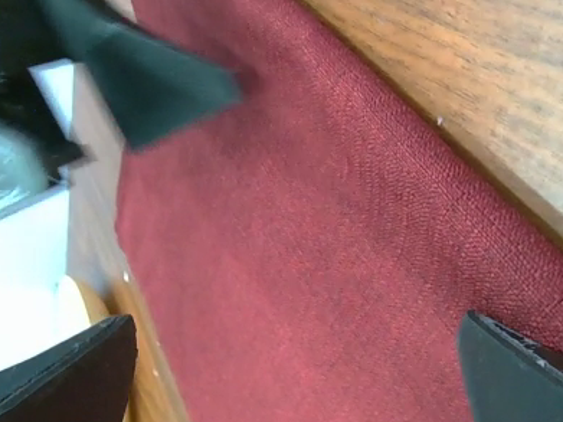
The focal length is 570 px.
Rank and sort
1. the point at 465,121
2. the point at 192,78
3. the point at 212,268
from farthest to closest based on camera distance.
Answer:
1. the point at 212,268
2. the point at 192,78
3. the point at 465,121

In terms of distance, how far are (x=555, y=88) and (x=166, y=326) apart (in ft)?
0.957

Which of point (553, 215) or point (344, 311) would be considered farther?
point (344, 311)

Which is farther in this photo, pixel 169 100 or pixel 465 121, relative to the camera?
pixel 169 100

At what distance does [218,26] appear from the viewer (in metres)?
0.263

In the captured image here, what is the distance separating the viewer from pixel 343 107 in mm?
193

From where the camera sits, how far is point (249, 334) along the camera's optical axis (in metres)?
0.261

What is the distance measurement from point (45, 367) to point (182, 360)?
9.82 inches

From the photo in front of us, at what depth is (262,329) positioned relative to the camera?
0.250 metres

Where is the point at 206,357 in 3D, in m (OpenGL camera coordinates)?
(-0.041, -0.081, -0.310)

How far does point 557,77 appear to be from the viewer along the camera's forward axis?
0.128 meters

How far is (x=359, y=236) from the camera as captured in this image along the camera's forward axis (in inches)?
7.42

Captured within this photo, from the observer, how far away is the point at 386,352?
0.582 feet

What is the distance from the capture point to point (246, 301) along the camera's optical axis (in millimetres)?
262

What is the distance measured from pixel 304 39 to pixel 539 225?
11.0 centimetres

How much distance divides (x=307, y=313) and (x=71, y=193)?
49.3cm

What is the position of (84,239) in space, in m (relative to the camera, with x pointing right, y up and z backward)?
(-0.205, -0.031, -0.594)

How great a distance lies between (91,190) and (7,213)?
39.7 centimetres

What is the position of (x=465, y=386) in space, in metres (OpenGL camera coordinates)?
(0.048, -0.046, -0.142)

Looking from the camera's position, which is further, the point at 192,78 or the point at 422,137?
the point at 192,78

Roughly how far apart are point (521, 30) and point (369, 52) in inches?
2.26

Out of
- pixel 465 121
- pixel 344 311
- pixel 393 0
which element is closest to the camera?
pixel 465 121

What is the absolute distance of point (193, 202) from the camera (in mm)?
313
